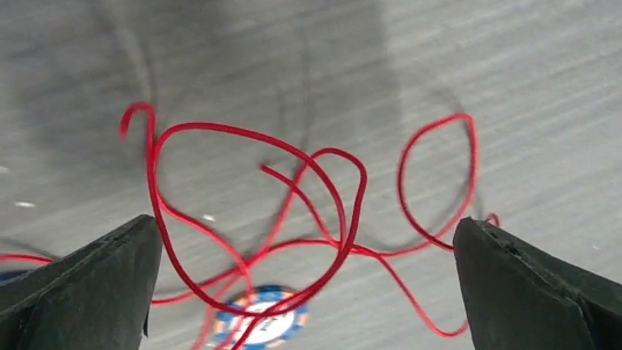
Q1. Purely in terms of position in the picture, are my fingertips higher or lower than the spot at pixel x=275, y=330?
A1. In the picture, the fingertips appear higher than the spot at pixel x=275, y=330.

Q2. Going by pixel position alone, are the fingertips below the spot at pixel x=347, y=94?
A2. Yes.

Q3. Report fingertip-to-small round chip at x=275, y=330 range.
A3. That's about 9.2 cm.

